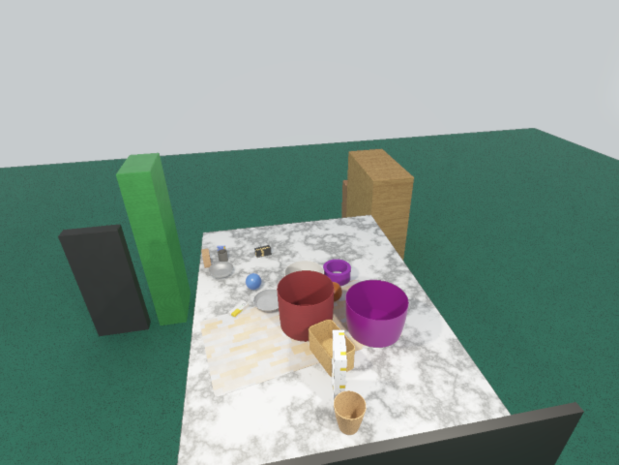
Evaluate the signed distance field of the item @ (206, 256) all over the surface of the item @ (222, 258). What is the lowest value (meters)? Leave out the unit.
0.030
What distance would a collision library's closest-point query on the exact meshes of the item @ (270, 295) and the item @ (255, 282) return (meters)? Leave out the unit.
0.024
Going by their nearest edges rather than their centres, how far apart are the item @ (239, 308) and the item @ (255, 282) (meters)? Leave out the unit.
0.060
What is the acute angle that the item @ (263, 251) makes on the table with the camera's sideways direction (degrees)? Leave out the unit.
23
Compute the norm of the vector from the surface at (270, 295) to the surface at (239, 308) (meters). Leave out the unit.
0.118
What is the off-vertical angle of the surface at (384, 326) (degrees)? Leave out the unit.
2
